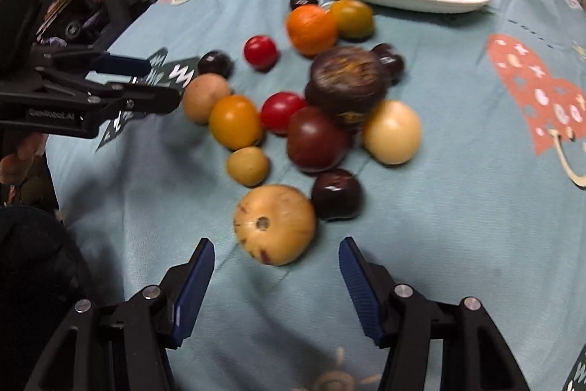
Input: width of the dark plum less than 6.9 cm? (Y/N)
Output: Y.
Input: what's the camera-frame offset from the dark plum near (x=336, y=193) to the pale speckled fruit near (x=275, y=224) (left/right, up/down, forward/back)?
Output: Left 3.2 cm / down 1.5 cm / back 0.3 cm.
